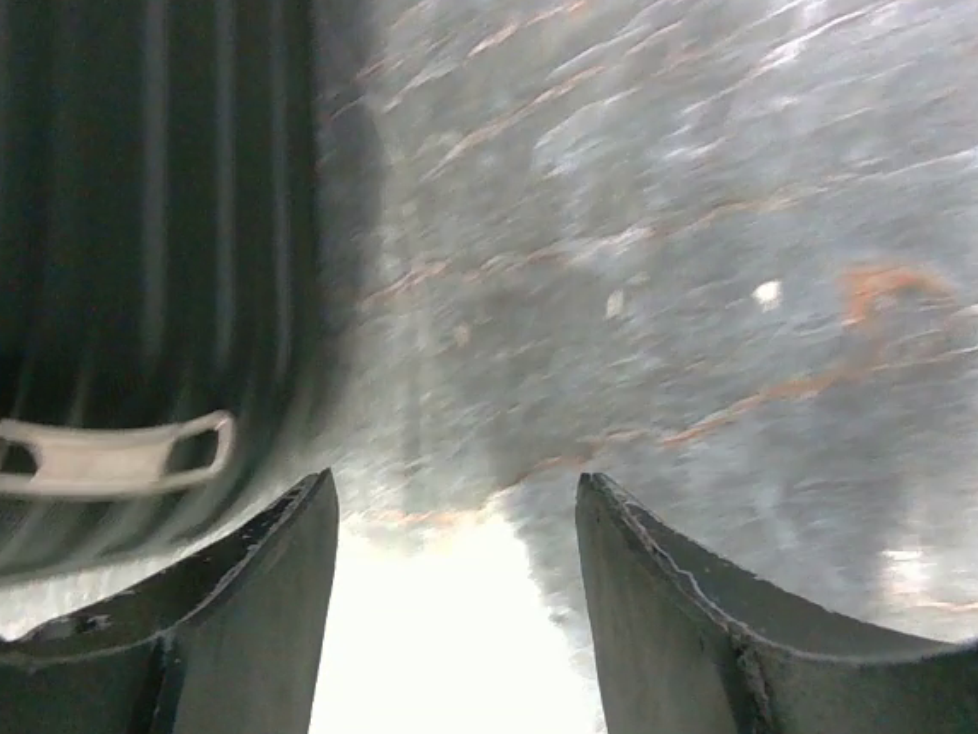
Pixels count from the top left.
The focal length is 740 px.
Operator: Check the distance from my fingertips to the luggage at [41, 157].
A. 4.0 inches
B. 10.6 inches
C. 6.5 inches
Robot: A. 4.0 inches
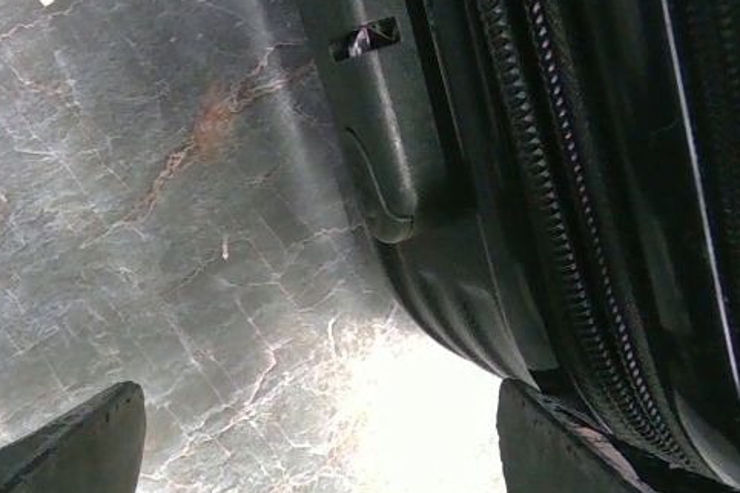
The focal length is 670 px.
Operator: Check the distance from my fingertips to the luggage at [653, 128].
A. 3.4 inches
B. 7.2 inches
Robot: A. 3.4 inches
